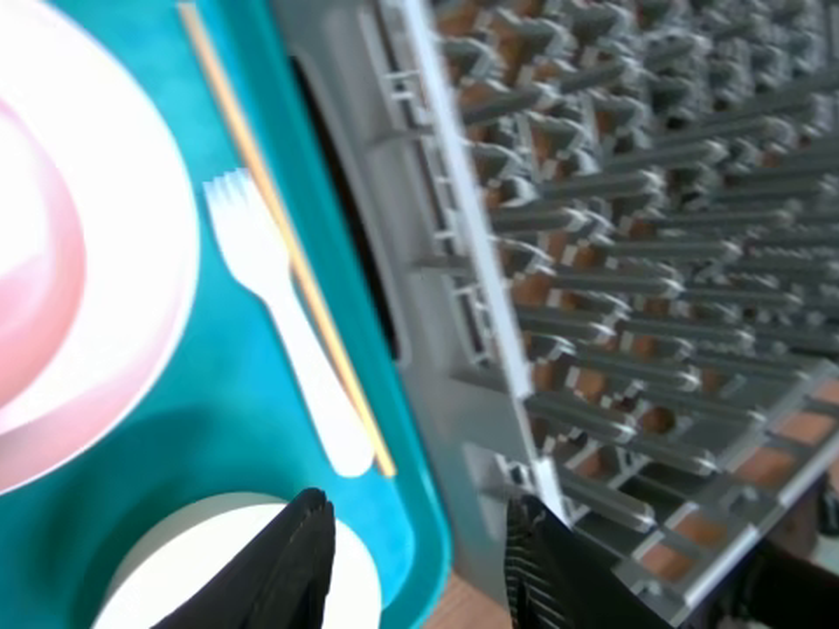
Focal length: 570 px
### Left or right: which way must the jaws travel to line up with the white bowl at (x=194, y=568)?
Left

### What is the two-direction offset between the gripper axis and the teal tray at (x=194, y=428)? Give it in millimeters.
102 mm to the left; 86 mm down

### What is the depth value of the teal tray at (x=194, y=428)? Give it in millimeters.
256 mm

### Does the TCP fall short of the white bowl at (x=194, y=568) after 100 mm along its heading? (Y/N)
N

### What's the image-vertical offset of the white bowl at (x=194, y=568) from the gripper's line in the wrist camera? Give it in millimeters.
109 mm down

